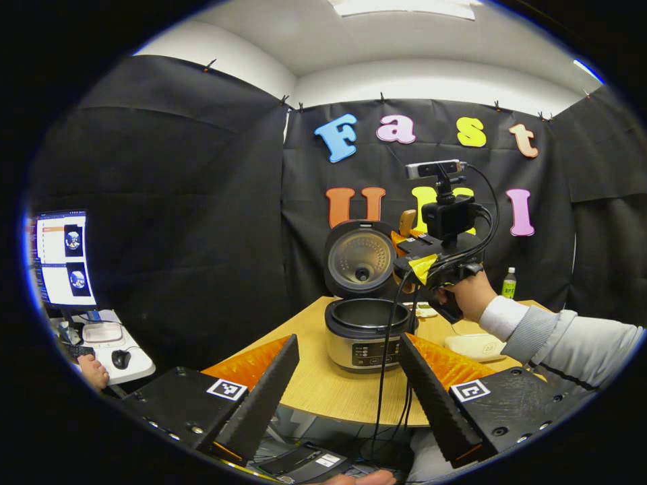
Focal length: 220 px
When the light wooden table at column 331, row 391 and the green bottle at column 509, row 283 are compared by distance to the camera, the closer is the light wooden table.
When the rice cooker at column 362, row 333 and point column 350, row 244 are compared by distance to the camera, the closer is the rice cooker at column 362, row 333.
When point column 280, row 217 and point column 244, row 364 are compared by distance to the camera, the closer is point column 244, row 364.
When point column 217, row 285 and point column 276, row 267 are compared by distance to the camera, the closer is point column 217, row 285.
